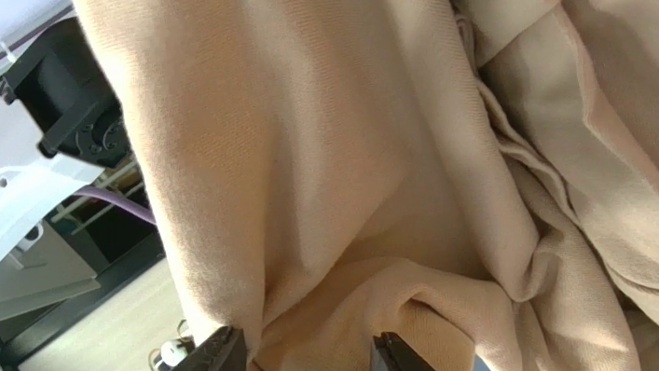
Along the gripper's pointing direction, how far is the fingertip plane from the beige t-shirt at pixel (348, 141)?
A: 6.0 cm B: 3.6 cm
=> B: 3.6 cm
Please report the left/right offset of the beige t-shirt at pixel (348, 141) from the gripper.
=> Right 1.1 cm.
